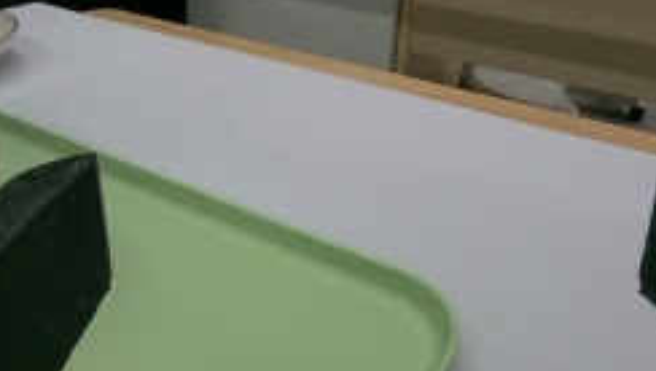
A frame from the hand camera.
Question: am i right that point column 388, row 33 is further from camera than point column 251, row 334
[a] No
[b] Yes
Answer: b

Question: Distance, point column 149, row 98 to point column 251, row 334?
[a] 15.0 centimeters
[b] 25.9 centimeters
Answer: b

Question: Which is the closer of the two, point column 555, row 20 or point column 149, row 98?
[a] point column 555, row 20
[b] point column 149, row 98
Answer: b

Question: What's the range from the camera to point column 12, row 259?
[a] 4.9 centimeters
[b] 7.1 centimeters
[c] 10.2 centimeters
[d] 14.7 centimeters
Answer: b

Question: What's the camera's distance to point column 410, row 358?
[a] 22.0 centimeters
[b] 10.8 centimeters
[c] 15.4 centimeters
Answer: a

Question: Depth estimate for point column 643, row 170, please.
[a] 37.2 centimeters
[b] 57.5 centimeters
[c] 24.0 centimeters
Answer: a

